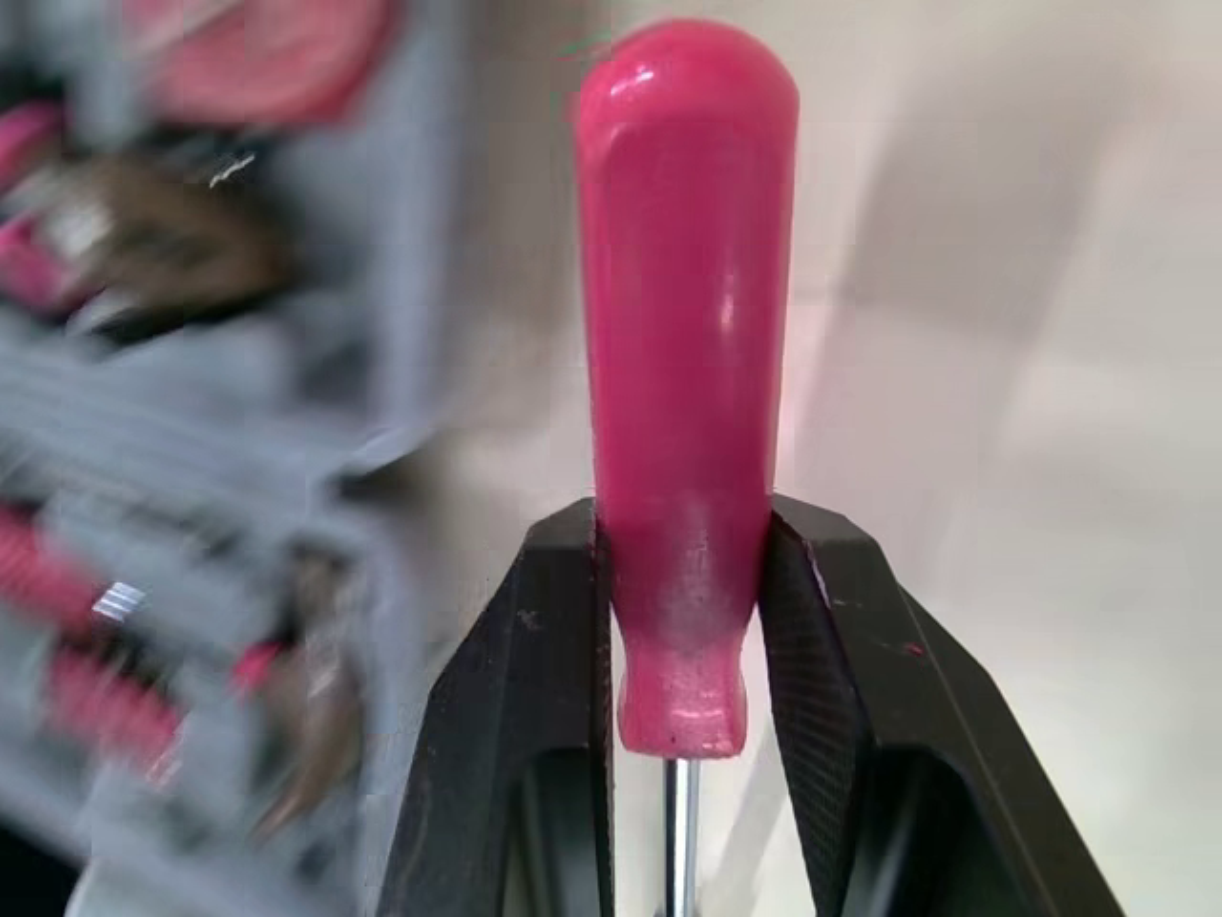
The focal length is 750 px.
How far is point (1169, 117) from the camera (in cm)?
8.6
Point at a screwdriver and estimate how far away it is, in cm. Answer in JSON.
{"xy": [686, 289], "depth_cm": 7.2}
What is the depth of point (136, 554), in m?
0.161
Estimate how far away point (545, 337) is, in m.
0.120
